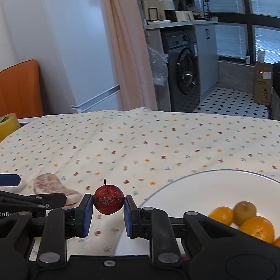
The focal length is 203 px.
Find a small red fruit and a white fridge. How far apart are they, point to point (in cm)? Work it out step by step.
Small red fruit: at (108, 199), depth ≈ 13.4 cm
White fridge: at (71, 39), depth ≈ 84.9 cm
Offset in the image plane ≈ 59.3 cm
Depth offset = 84.9 − 13.4 = 71.5 cm
Straight-line distance = √(offset in the image plane² + depth offset²) = √(59.3² + 71.5²) = 92.9 cm
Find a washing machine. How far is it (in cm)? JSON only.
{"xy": [184, 70], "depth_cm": 154.9}
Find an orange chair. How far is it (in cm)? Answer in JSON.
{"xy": [17, 88], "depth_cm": 105.7}
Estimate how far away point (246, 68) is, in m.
1.848
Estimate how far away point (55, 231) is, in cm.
7.4
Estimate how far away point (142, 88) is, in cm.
117.9
